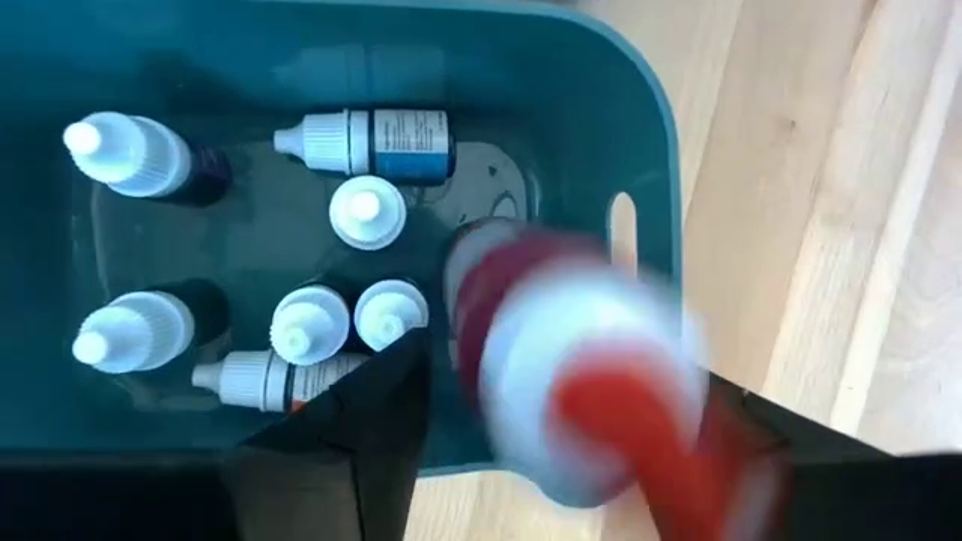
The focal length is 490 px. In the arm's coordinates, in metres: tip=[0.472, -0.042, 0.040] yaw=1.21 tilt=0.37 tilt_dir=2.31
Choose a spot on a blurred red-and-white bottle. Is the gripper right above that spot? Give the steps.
Blurred red-and-white bottle: at (591, 374)
Going straight down, the gripper lands at: (525, 351)
Error right in the image ≈ -0.003 m
Error up in the image ≈ 0.006 m (measured parallel to the ground, though from here the point appears below the landing spot)
Image right, in the arm's axes = (cos(yaw), sin(yaw)) = (cos(1.21), sin(1.21)) = (0.353, 0.936)
Image up, in the arm's axes = (-sin(yaw), cos(yaw)) = (-0.936, 0.353)
Move = error right × image right + error up × image up = -0.003 × (0.353, 0.936) + 0.006 × (-0.936, 0.353) = (-0.007, -0.001) m
Target = tip + move = (0.472, -0.042) + (-0.007, -0.001) = (0.465, -0.043) m
Length of the move = √((-0.007)² + (-0.001)²) = 0.007 m
Lined up (within 0.02 m)? 0.007 < 0.02, so yes
